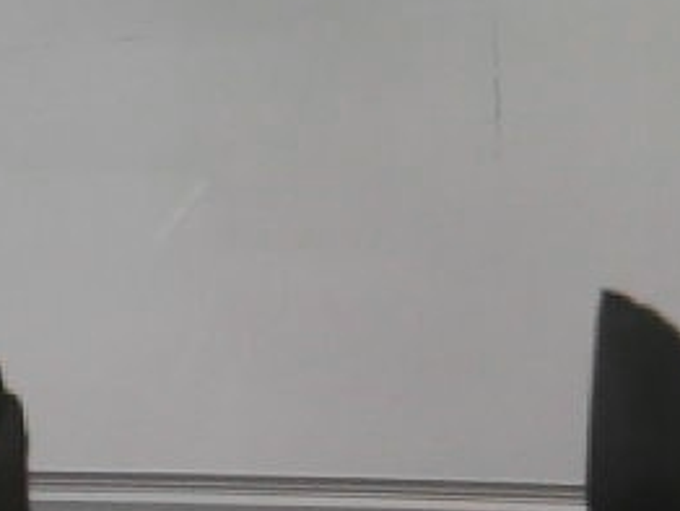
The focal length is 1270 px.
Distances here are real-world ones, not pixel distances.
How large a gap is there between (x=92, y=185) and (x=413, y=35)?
0.365ft

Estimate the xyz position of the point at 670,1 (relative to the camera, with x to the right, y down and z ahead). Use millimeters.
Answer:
(96, -73, 368)

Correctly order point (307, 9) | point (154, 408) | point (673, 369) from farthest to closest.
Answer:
point (154, 408), point (307, 9), point (673, 369)

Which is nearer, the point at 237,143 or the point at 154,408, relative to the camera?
the point at 237,143

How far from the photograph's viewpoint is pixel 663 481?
10.1cm

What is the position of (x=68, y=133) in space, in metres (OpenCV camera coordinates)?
(-0.083, -0.037, 0.389)

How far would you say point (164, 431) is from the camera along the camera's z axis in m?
0.446

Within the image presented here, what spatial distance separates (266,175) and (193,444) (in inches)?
4.21

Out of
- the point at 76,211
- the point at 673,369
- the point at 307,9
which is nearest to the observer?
the point at 673,369

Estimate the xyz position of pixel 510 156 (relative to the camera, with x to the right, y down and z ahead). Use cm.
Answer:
(5.2, -3.0, 39.3)

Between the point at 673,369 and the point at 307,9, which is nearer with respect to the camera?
the point at 673,369

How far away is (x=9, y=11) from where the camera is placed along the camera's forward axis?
0.368 m

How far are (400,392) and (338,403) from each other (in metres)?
0.021

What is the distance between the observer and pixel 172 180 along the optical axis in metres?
0.397

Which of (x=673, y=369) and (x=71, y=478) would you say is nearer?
(x=673, y=369)

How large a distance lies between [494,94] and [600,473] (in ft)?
0.897

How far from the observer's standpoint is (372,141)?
0.390 m

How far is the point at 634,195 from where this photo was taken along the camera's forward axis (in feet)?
1.314

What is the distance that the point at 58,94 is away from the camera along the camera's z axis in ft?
1.253

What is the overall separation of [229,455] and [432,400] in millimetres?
73

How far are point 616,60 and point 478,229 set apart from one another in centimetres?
6.9

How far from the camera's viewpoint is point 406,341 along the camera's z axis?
0.428 meters

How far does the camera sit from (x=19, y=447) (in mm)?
113
